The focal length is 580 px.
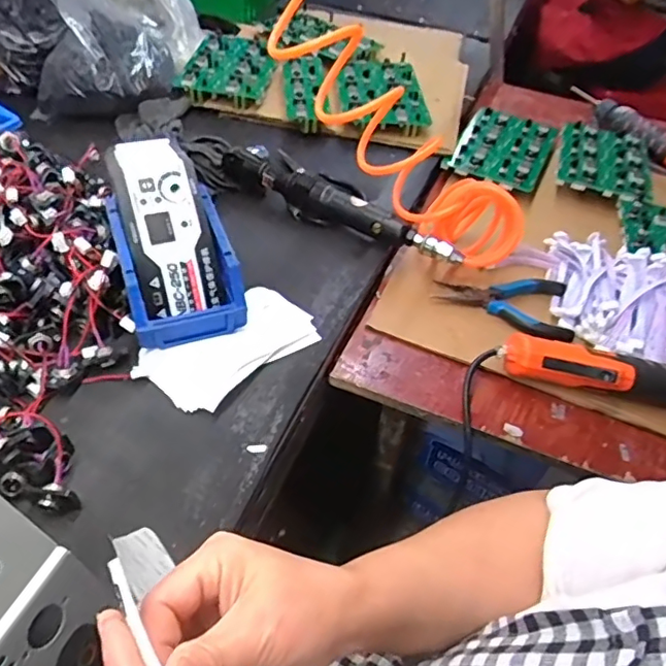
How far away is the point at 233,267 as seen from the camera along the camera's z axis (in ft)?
1.720

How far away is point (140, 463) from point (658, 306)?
1.836ft

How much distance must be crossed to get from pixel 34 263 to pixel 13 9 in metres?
0.495

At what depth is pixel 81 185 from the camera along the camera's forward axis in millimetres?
629

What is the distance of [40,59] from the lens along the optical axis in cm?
84.3

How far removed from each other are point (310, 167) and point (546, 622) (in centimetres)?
63.0

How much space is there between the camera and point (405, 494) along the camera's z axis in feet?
3.534

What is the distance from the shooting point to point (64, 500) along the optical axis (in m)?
0.411

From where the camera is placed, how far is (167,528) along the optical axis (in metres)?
0.423

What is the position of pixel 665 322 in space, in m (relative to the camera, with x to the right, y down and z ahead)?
(0.365, -0.012, 0.634)

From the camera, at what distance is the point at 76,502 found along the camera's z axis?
41.6 centimetres

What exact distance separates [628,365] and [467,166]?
41.8cm

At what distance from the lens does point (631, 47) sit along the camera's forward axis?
2156 mm

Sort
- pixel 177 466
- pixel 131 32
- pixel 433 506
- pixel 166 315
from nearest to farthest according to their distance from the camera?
pixel 177 466 → pixel 166 315 → pixel 131 32 → pixel 433 506

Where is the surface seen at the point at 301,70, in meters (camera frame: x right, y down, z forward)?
(-0.051, -0.422, 0.929)

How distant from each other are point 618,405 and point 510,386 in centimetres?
10.5

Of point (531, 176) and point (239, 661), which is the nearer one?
point (239, 661)

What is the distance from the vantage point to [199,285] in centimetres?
54.7

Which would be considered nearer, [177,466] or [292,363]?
[177,466]

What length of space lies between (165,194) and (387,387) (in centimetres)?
27.9

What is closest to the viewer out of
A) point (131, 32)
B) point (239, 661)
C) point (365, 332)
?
point (239, 661)

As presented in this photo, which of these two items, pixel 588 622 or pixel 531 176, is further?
pixel 531 176

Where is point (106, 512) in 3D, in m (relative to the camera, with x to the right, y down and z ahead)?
(-0.167, 0.133, 0.428)
